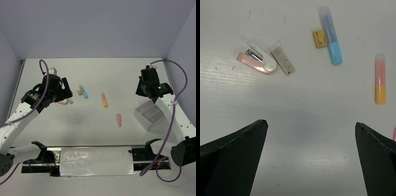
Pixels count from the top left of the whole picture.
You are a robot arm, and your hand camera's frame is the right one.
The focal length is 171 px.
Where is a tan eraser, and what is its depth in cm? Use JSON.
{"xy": [318, 39], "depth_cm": 34.3}
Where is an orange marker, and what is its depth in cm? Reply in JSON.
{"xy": [380, 79], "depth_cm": 39.8}
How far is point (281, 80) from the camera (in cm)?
34.0
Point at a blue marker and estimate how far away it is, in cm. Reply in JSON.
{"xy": [330, 36], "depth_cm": 35.0}
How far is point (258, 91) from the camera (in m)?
0.329
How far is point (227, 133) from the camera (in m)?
0.318
